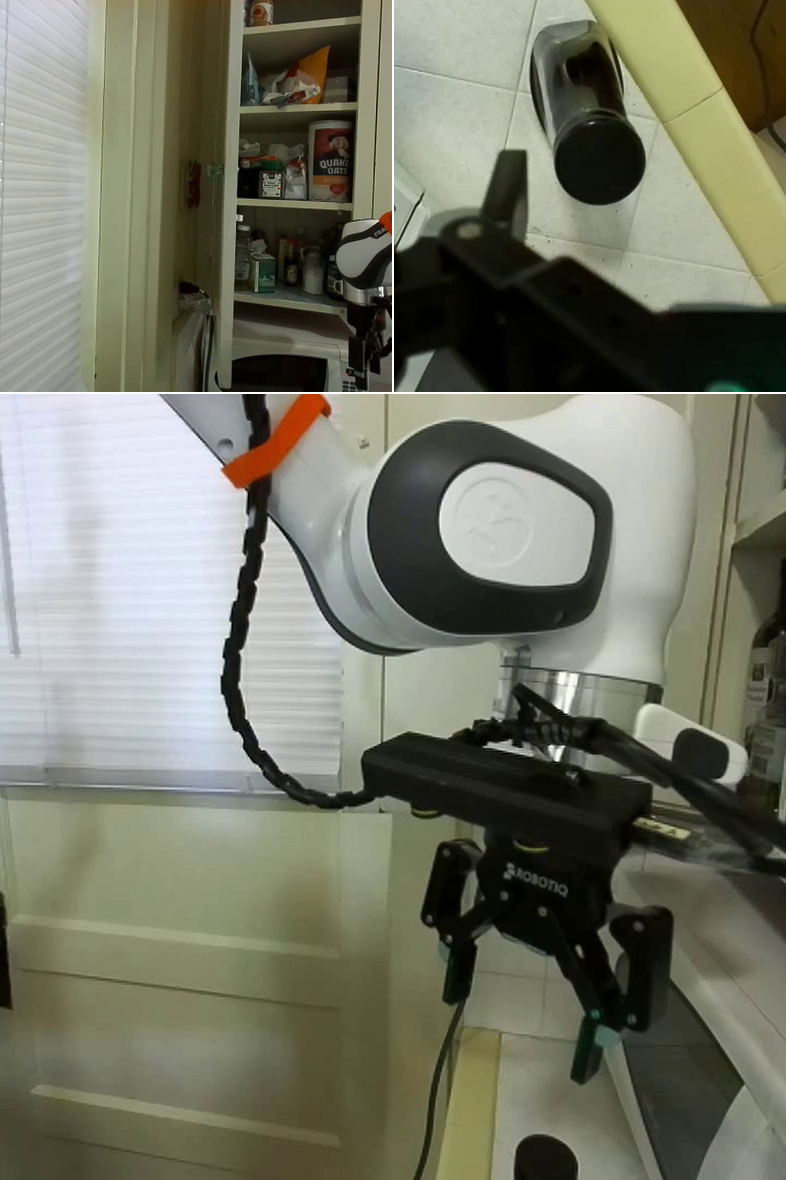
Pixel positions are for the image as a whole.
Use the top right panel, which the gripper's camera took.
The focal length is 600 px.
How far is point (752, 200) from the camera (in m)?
0.47
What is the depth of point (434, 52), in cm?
42.6
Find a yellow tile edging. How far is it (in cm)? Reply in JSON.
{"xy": [655, 29], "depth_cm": 42.9}
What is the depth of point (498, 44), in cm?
42.8
